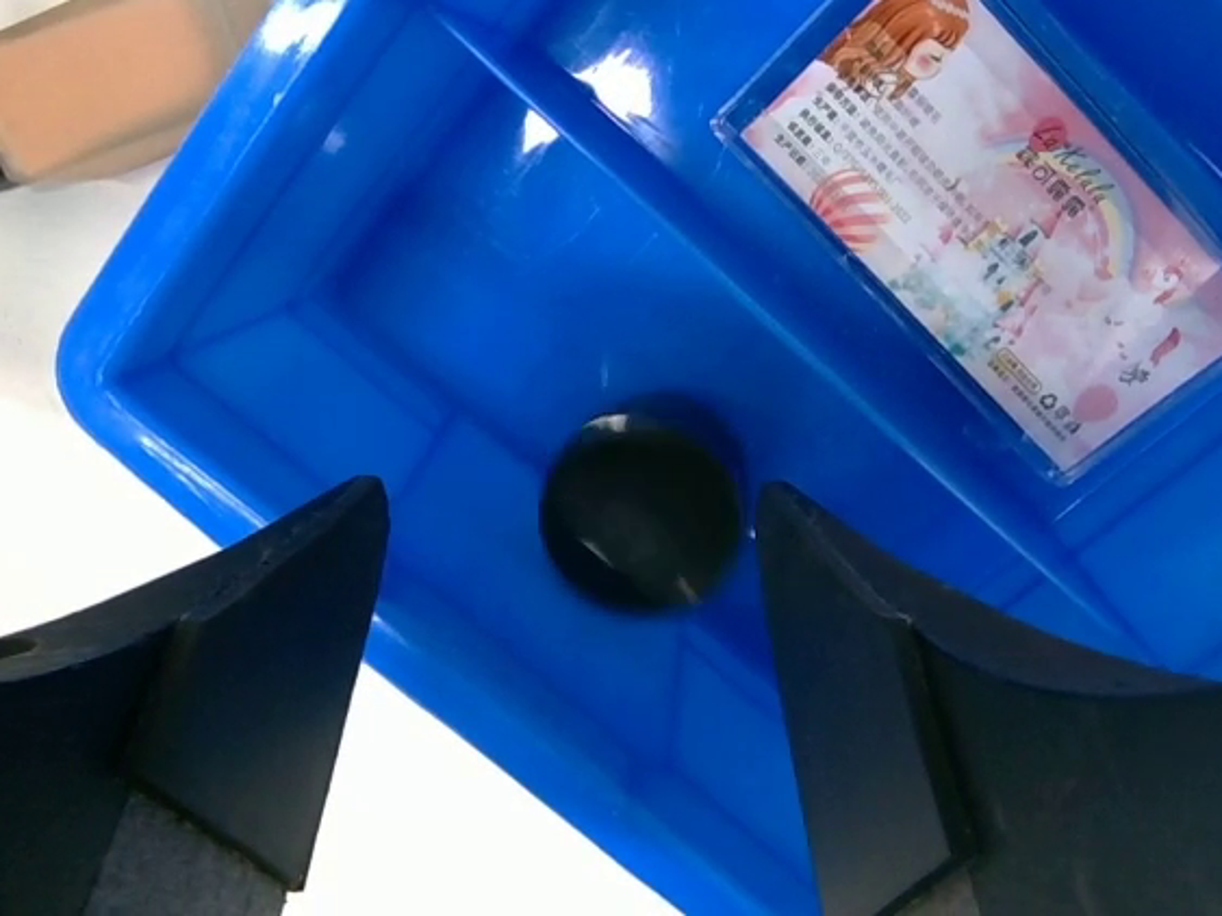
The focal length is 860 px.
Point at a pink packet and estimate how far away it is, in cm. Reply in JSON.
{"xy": [932, 144], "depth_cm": 17.5}
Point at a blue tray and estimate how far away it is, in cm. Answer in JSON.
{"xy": [454, 222], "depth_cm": 20.7}
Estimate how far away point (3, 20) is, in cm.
21.1
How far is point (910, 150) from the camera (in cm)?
17.6
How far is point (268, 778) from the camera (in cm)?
9.8
